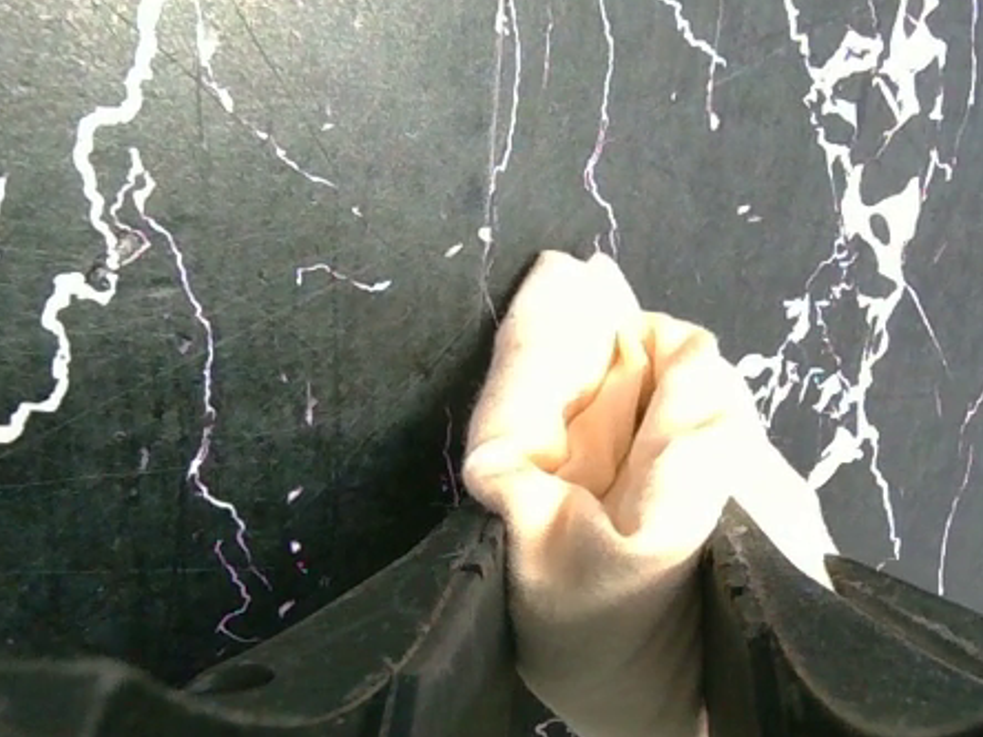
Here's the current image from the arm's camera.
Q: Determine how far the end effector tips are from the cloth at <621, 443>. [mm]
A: about 11 millimetres
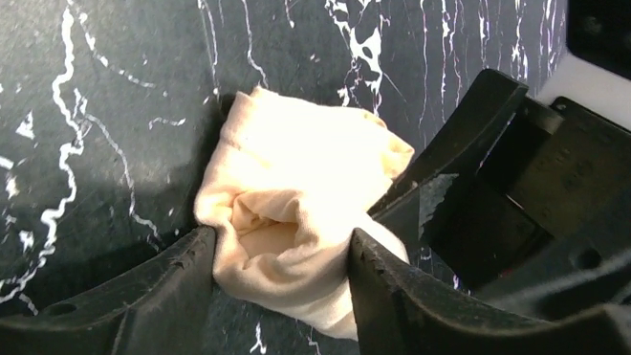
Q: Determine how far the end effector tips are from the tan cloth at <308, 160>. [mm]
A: about 31 millimetres
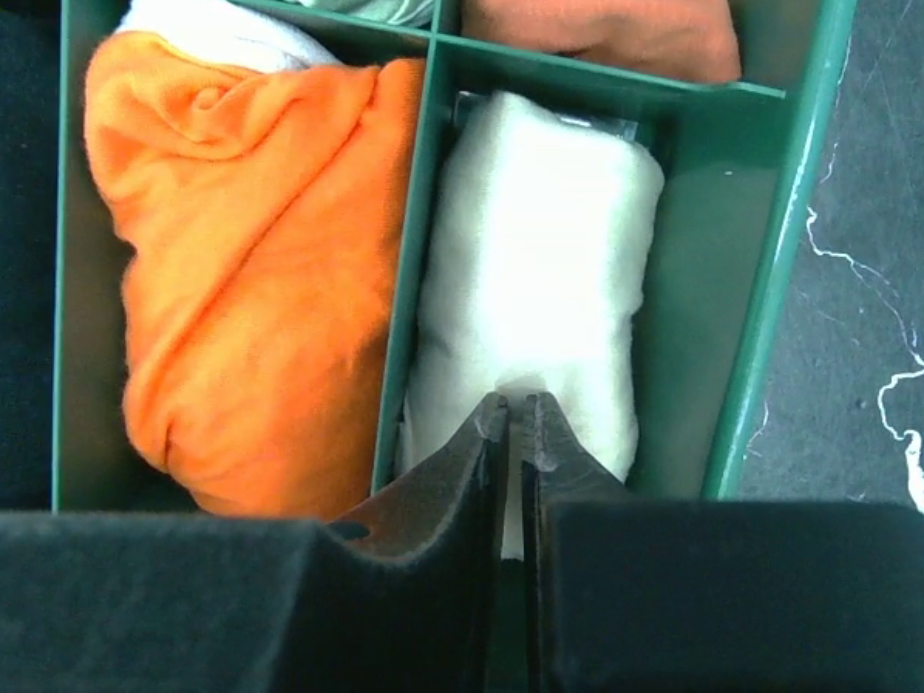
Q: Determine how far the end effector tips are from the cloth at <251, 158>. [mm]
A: about 73 millimetres
